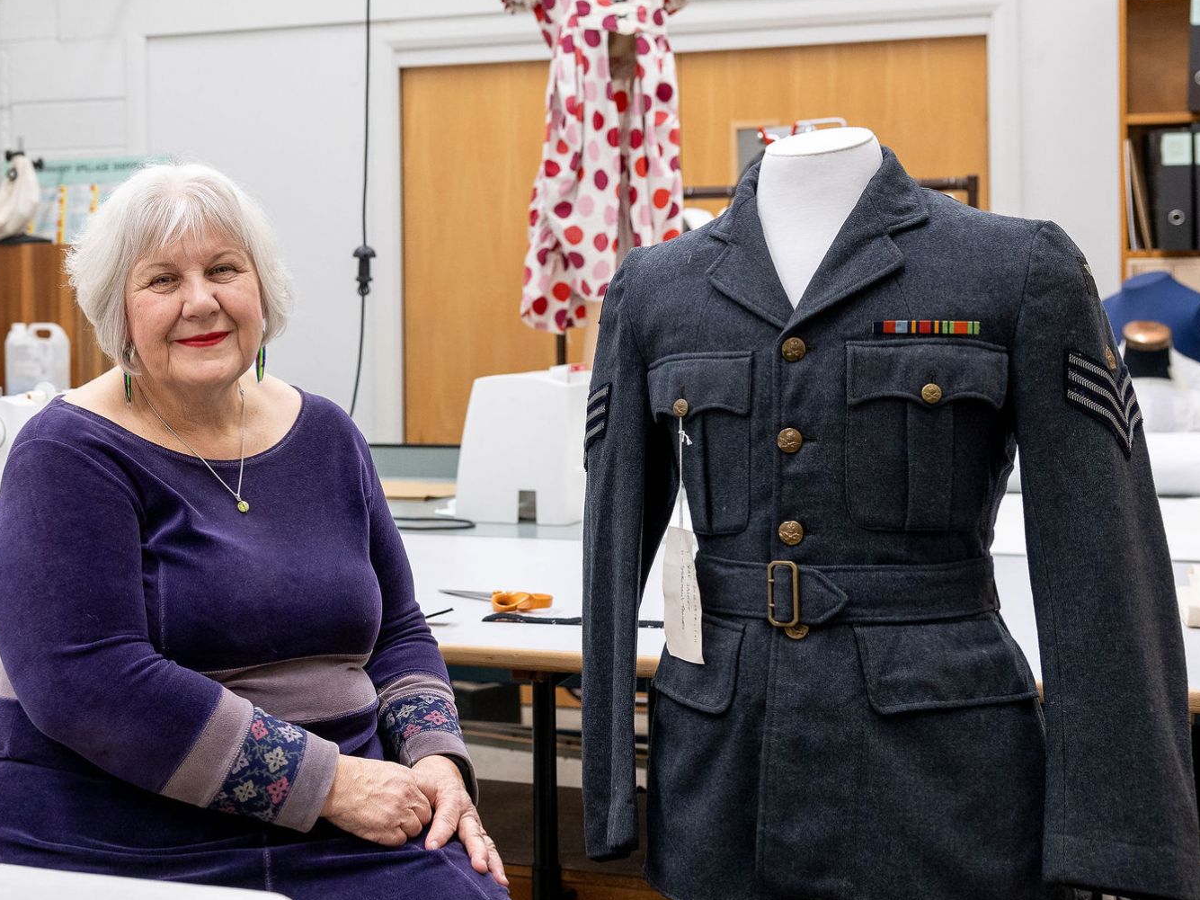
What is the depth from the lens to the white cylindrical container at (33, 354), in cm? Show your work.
Edges: (20, 322), (20, 393)
True size across the line of sight ≈ 24.1 cm
Size in pixels = 393 - 322 = 71 px
Focal length ≈ 1570 px
Distance = focal length × true size / size in pixels = 1570 × 24.1 / 71 = 532.9 cm
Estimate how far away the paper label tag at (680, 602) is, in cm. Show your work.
Edges: (679, 525), (685, 661)
True size across the line of sight ≈ 12.9 cm
Size in pixels = √((685 - 679)² + (661 - 525)²) = 136 px
Distance = focal length × true size / size in pixels = 1570 × 12.9 / 136 = 148.9 cm
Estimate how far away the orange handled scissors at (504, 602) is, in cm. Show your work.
Edges: (441, 593), (552, 596)
True size across the line of sight ≈ 16.0 cm
Size in pixels = √((552 - 441)² + (596 - 593)²) = 111 px
Distance = focal length × true size / size in pixels = 1570 × 16.0 / 111 = 226.3 cm
